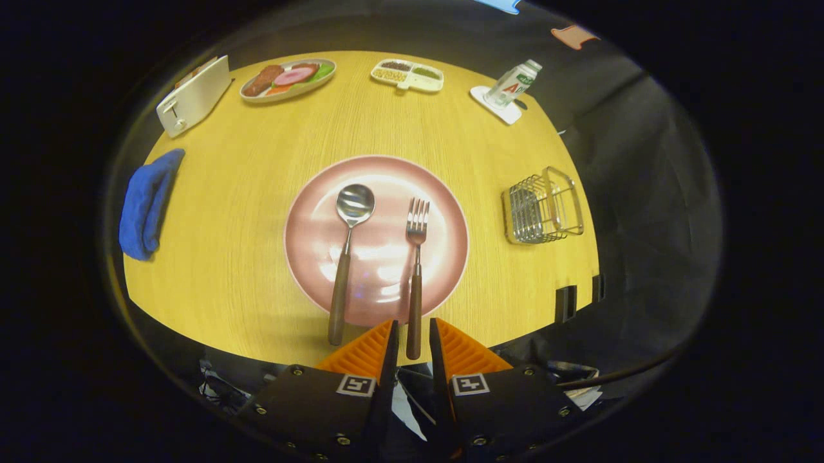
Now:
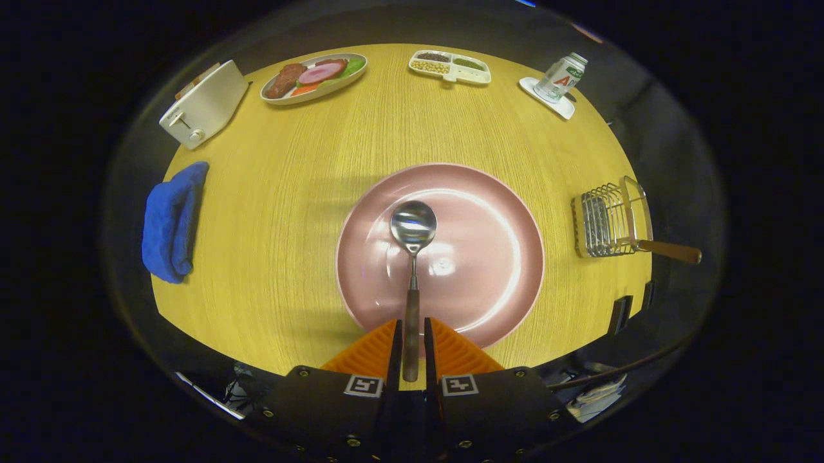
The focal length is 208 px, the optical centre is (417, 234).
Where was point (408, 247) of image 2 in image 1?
[348, 221]
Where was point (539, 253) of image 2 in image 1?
[464, 235]
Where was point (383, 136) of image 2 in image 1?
[334, 134]
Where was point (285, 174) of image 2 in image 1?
[249, 163]
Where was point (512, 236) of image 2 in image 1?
[439, 221]
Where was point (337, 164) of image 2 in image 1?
[293, 157]
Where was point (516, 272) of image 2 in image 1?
[442, 251]
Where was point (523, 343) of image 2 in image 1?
[460, 323]
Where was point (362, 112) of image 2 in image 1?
[320, 113]
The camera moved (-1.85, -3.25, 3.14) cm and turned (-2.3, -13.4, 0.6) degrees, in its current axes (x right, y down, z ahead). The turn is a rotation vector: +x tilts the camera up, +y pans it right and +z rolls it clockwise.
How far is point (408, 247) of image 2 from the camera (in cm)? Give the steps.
Match in image 1: (348, 221)
Lens distortion: small
Without the rotation = (348, 221) rotated by (2.3, 13.4, -0.6) degrees = (399, 214)
Disparity in y = 214 − 247 = -33 px
Pixels from centre = 214 − 234 = -20 px
Depth = (focal length × move down − pixels from centre × move ahead) ÷ disparity = (208 × (-3.25) − (-20) × 3.14) ÷ (-33) = (-676 − (-62.8)) ÷ (-33) = -613.2 ÷ (-33) = 18.6 cm
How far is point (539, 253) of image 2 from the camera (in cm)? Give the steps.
Match in image 1: (464, 235)
Lens distortion: too large to triangulate
Depth by eye ≈ 19.7 cm
